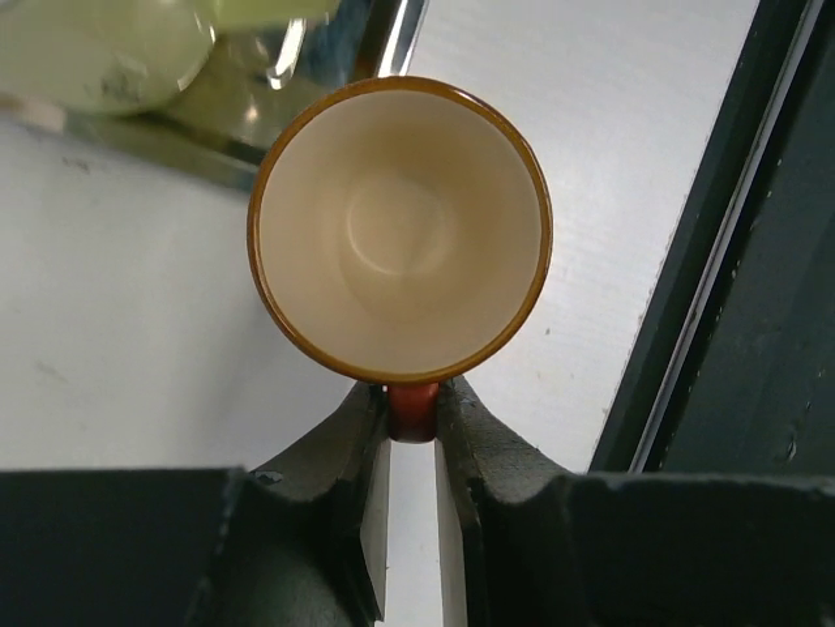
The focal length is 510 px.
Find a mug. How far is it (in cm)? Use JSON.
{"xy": [398, 225], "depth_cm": 12.4}
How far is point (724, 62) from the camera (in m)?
0.216
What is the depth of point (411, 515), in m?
0.222
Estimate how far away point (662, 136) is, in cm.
21.6
